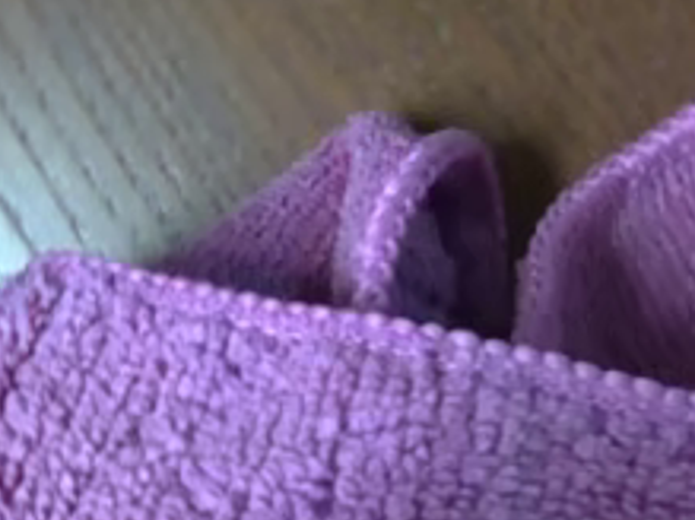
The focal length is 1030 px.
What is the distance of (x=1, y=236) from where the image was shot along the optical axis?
0.145m

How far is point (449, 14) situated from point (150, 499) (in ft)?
0.247

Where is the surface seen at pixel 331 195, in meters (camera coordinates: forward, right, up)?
(0.122, -0.002, 0.007)

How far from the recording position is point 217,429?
0.339 feet

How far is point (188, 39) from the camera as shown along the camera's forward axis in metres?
0.143

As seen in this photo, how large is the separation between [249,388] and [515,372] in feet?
0.089

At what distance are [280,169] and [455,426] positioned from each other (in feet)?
0.170

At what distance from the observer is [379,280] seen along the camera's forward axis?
111mm

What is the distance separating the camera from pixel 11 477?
0.340 ft

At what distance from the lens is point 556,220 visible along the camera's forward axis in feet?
0.404

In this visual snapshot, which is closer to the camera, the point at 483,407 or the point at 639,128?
the point at 483,407

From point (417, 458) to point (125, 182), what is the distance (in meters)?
0.064

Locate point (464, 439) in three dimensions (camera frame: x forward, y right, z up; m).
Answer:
(0.104, 0.012, -0.018)

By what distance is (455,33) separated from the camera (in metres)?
0.139

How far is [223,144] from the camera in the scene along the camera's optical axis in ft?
0.466

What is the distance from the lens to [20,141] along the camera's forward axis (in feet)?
0.476

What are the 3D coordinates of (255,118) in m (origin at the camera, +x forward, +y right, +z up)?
(0.142, -0.013, 0.019)

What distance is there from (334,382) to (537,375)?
0.82 inches

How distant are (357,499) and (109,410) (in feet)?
0.089
